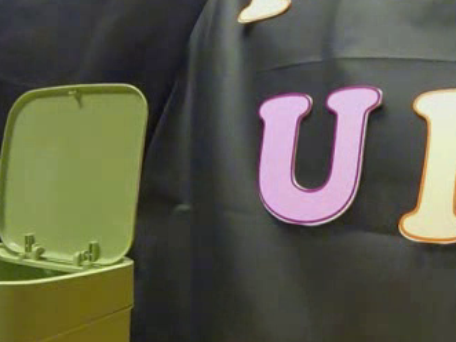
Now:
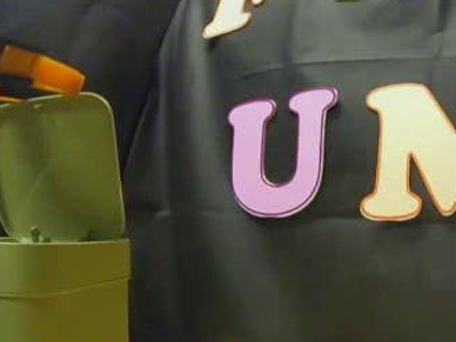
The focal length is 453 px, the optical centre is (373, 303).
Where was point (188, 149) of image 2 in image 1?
[214, 142]
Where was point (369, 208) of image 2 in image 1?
[410, 227]
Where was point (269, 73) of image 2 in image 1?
[307, 66]
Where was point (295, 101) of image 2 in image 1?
[334, 99]
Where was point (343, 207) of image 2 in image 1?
[380, 221]
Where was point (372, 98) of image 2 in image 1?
[420, 103]
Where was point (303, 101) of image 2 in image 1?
[343, 99]
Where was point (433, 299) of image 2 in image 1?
out of view
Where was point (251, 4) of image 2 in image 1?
out of view
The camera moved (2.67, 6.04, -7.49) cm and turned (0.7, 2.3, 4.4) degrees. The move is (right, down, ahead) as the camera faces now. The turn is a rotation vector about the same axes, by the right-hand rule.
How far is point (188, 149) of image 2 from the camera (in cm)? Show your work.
In image 1: (214, 142)
Lens distortion: too large to triangulate
Depth by eye ≈ 104.2 cm
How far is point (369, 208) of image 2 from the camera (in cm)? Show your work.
In image 1: (410, 227)
Lens distortion: too large to triangulate
Depth by eye ≈ 83.4 cm
